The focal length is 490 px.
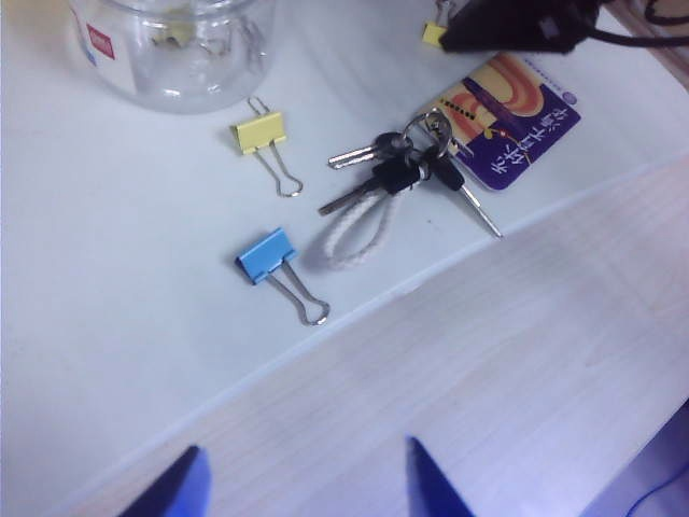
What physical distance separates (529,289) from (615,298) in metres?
0.067

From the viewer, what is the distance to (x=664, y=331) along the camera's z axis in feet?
1.133

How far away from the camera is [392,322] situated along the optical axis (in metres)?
0.301

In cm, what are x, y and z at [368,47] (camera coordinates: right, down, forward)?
(1.0, -13.4, 31.0)

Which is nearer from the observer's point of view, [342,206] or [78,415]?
[78,415]

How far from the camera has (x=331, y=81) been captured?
29.2 cm

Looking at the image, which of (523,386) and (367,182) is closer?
(367,182)

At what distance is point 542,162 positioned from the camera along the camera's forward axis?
0.302m

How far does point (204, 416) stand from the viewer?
7.96 inches

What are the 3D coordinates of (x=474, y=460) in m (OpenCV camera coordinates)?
(0.068, 0.113, 0.277)

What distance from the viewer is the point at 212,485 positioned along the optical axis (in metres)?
0.242

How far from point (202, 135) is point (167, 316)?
0.099 meters

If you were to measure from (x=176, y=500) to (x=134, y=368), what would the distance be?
13.5 centimetres

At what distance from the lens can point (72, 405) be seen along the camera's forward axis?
19.1cm

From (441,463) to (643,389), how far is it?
0.152m

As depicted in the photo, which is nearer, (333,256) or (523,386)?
(333,256)

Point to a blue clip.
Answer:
(264,255)

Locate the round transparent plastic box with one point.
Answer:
(178, 55)

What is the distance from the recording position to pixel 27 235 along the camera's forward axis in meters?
0.214
